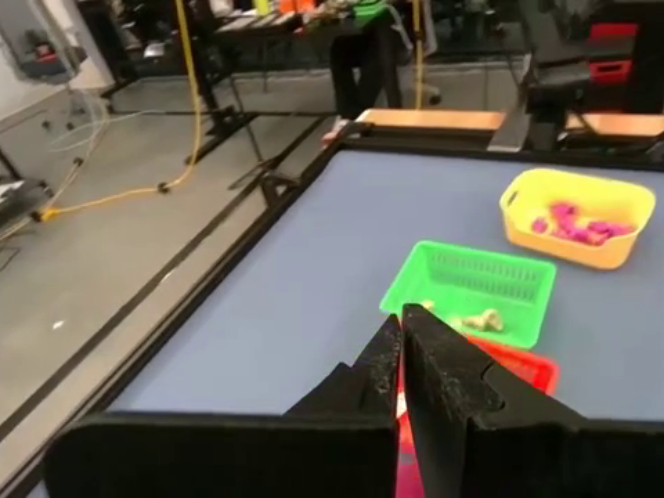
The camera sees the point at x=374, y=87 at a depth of 103 inches.
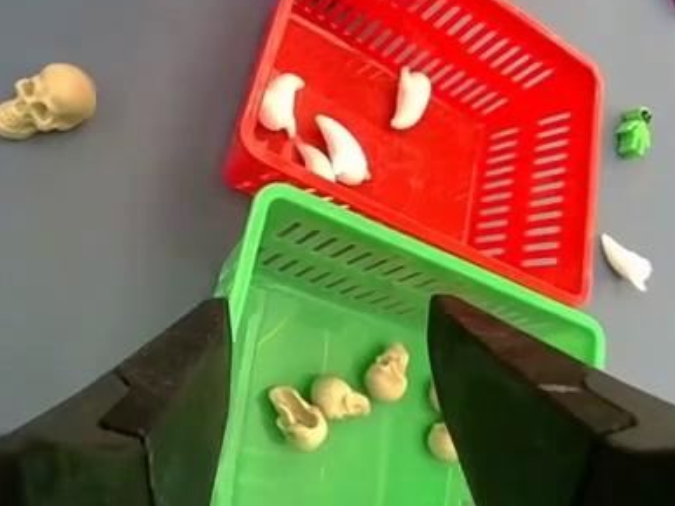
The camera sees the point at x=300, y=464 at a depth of 8 inches.
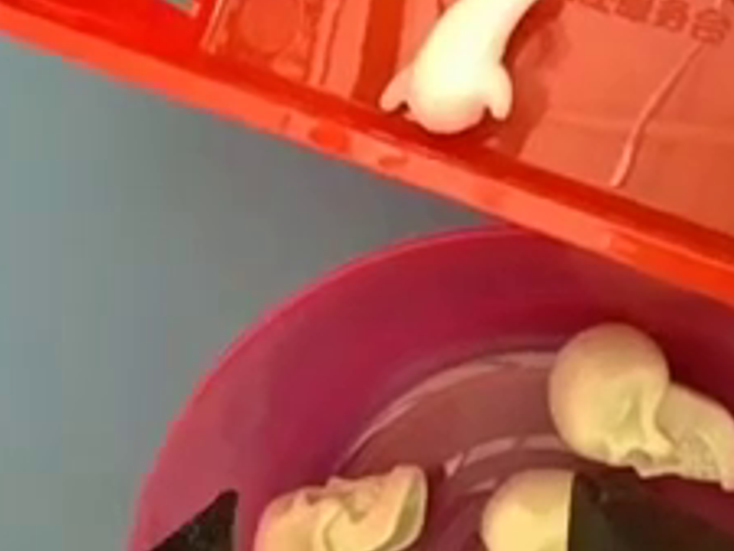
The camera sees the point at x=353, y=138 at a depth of 6 inches.
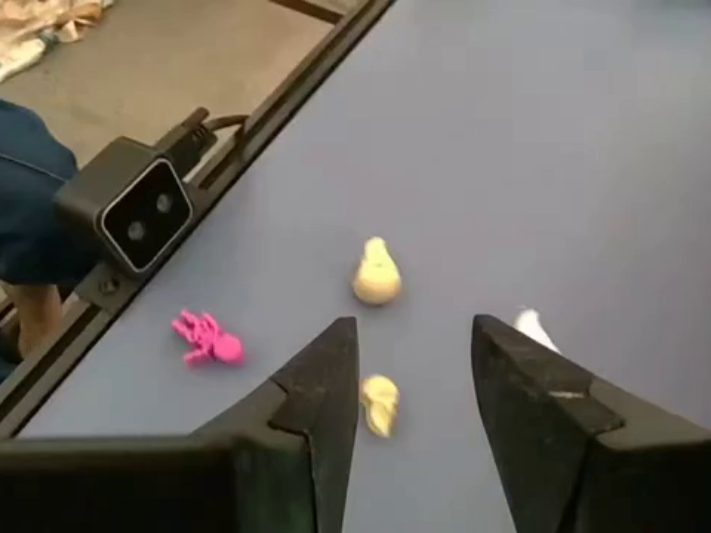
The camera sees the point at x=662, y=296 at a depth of 10 inches.
